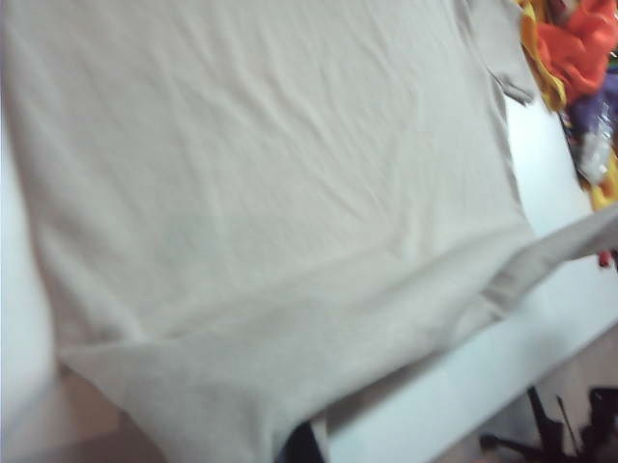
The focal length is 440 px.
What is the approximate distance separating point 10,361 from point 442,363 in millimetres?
287

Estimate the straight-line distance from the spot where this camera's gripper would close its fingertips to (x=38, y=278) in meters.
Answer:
0.122

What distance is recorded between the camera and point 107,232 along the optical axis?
7.35 inches

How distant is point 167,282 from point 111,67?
0.334ft

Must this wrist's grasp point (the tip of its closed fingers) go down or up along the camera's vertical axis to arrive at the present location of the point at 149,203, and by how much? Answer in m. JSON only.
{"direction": "up", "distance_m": 0.052}

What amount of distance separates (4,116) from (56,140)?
0.063 feet

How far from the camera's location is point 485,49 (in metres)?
0.543

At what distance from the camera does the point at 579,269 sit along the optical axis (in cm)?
66.3

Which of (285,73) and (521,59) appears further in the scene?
(521,59)

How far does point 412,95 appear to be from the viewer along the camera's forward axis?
15.48 inches

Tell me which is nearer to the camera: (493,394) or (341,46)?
(341,46)

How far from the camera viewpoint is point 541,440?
1823 millimetres

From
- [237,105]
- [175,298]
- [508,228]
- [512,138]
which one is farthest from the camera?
[512,138]

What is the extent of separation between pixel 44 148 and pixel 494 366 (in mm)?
389

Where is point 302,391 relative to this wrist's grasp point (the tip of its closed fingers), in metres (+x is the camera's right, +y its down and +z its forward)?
(0.003, 0.028, 0.088)

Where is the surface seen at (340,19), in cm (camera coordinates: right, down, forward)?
(1.8, -16.2, 33.4)

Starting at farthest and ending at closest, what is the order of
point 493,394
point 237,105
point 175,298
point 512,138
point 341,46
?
point 512,138
point 493,394
point 341,46
point 237,105
point 175,298

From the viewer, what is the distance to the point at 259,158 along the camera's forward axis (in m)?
0.250

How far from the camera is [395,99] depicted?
36.8cm

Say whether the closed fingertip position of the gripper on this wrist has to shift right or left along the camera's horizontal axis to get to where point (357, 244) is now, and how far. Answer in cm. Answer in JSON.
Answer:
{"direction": "right", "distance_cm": 3.7}

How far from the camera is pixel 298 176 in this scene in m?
0.267

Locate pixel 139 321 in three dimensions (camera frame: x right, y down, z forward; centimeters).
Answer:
(-7.5, 3.8, 18.7)

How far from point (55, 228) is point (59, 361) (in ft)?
0.168

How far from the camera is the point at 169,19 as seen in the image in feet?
0.750

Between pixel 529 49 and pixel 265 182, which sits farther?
pixel 529 49

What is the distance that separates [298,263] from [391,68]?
8.26 inches

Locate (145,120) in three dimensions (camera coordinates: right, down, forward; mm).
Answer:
(-81, -53, 208)
